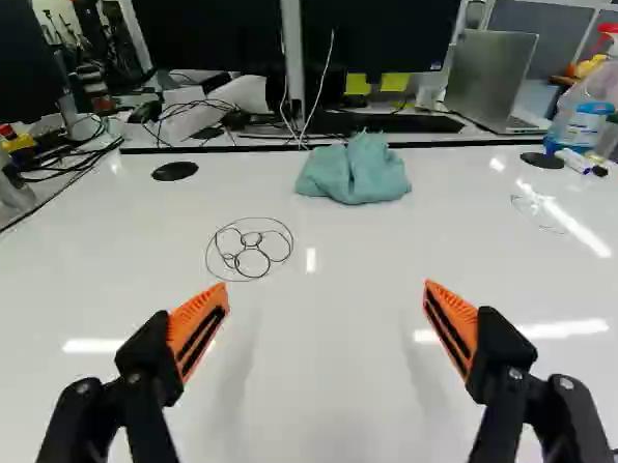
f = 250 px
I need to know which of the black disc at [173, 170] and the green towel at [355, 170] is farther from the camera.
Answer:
The black disc.
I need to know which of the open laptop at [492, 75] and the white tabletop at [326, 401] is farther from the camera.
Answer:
The open laptop.
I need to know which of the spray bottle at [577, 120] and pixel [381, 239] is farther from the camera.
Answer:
The spray bottle at [577, 120].
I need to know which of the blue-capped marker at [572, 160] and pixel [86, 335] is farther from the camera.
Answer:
The blue-capped marker at [572, 160].
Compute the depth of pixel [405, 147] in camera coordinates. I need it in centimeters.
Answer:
63.1 centimeters.
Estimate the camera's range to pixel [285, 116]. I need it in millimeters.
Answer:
651 millimeters.
